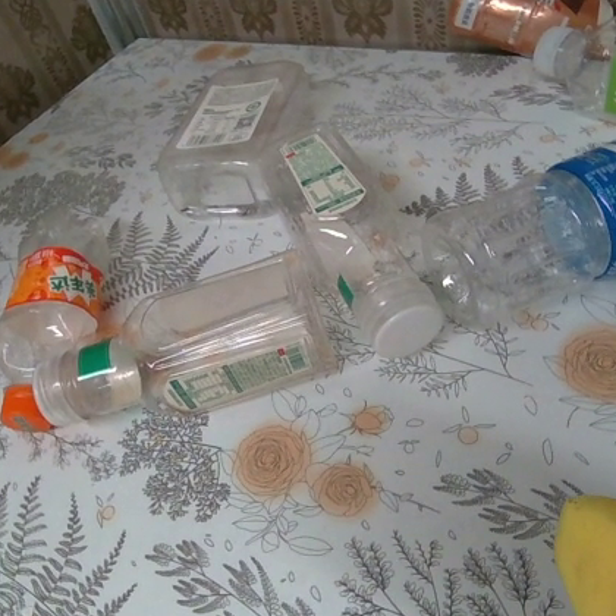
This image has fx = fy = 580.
Q1. Between the orange-label bottle seen at (55, 289) and the blue-label bottle seen at (615, 209), which has the larger pixel column number, counting from the image's left edge: the orange-label bottle seen at (55, 289) or the blue-label bottle seen at (615, 209)?
A. the blue-label bottle B. the orange-label bottle
A1. A

Q2. Once the picture is given a quarter turn to the left, is the blue-label bottle seen at (615, 209) positioned lower or higher than the orange-label bottle seen at (55, 289)?
A. higher B. lower
A2. A

